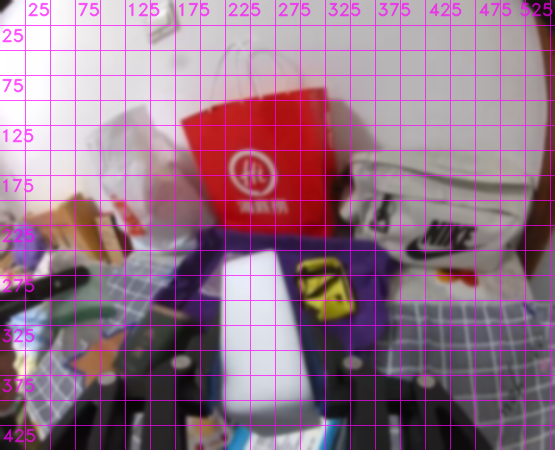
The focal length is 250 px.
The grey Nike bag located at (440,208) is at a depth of 0.31 metres.
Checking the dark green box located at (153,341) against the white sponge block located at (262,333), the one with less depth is the white sponge block.
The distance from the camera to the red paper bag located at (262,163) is 0.39 metres.
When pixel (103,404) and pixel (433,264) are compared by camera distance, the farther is pixel (433,264).
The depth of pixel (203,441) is 0.19 metres.
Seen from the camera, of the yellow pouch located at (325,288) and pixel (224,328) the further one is the yellow pouch located at (325,288).
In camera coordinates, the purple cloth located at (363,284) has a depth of 0.34 metres.
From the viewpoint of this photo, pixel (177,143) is 0.55 metres away.
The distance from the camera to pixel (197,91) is 0.46 metres.
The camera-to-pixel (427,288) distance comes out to 0.33 metres.
